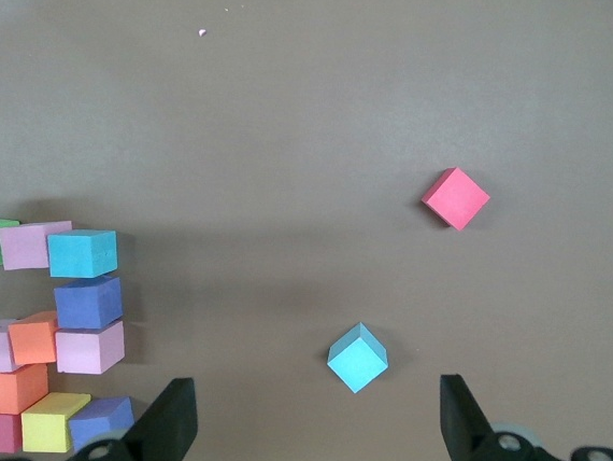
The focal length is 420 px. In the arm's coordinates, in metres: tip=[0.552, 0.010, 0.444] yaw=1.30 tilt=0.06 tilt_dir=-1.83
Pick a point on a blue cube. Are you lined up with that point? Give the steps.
Blue cube: at (357, 358)
Spot straight below the gripper: (354, 235)
Gap right in the picture ≈ 0.005 m
Gap up in the picture ≈ -0.163 m
Picture right, in the arm's axes = (cos(yaw), sin(yaw)) = (cos(1.30), sin(1.30)) = (0.267, 0.964)
Picture up, in the arm's axes = (-sin(yaw), cos(yaw)) = (-0.964, 0.267)
Move = gap right × picture right + gap up × picture up = 0.005 × (0.267, 0.964) + (-0.163) × (-0.964, 0.267) = (0.158, -0.039) m
Target = tip + move = (0.552, 0.010) + (0.158, -0.039) = (0.710, -0.029) m
Length of the move = √(0.158² + (-0.039)²) = 0.163 m
Lined up (within 0.02 m)? 0.163 ≥ 0.02, so no
